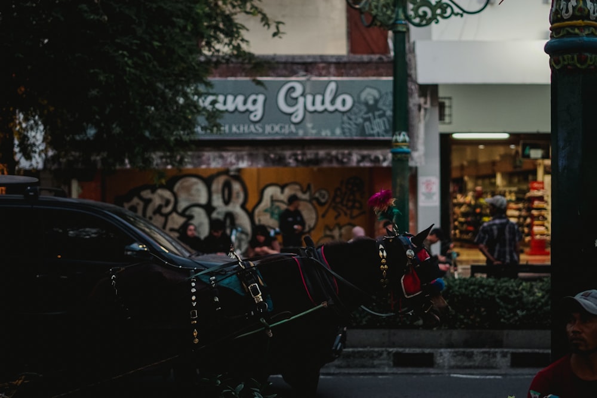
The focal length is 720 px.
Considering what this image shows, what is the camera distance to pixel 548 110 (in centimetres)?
1705

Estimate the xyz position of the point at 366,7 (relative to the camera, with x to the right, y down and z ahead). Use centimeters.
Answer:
(97, -273, 1023)

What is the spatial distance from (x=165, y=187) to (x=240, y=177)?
1.85 meters

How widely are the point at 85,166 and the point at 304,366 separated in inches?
327

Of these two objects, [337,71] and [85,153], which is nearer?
[85,153]

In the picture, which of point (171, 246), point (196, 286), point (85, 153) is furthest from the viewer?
point (85, 153)

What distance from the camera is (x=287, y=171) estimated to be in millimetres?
17906

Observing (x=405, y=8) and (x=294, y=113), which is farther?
(x=294, y=113)

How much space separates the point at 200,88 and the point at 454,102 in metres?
5.91

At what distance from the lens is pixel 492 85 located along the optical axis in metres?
16.8

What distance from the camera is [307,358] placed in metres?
5.07

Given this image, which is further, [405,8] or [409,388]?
[405,8]

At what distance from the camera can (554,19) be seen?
155 inches

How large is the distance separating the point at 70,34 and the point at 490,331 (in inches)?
260

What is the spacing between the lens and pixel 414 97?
1655 centimetres

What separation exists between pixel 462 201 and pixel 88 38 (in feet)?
38.8

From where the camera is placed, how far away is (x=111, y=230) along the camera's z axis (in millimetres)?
7234

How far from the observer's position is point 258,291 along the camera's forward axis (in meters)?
4.99

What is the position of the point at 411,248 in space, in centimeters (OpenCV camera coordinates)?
(81, 36, 516)

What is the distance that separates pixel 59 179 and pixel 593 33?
1241 centimetres

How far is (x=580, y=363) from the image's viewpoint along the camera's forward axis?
11.1 feet

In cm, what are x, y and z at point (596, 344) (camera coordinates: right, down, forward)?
(137, 67, 331)

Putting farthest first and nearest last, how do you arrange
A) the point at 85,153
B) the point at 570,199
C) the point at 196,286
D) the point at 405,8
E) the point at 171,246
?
the point at 85,153
the point at 405,8
the point at 171,246
the point at 196,286
the point at 570,199
